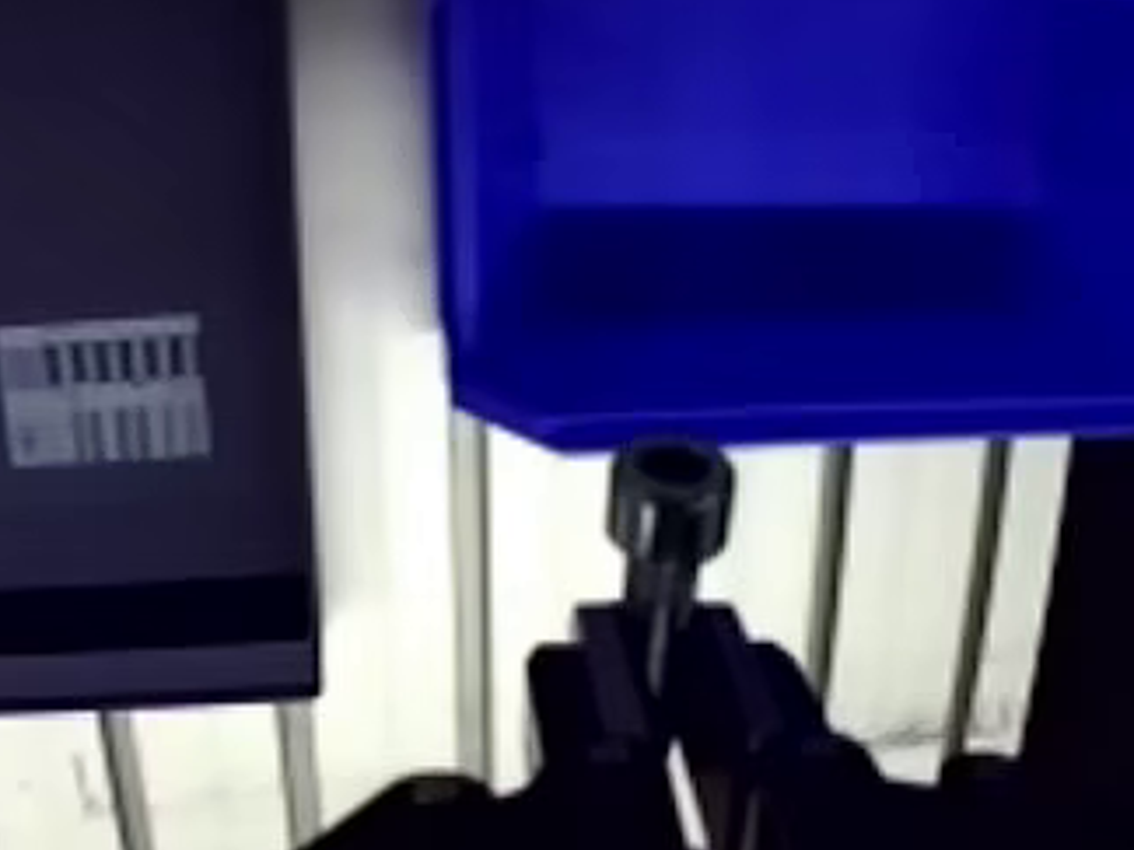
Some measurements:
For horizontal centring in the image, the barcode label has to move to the right.
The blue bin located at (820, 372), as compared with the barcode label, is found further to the right in the image.
